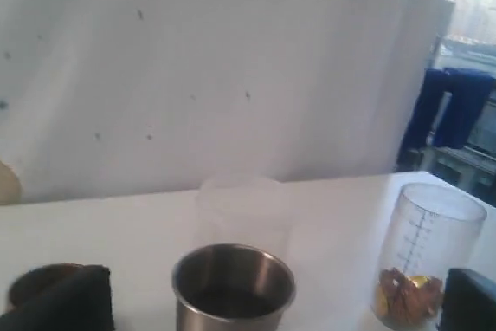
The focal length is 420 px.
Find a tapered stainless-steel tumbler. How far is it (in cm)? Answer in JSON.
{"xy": [233, 326], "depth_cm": 26.9}
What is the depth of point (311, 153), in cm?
82.5
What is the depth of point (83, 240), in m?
0.53
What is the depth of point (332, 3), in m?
0.72
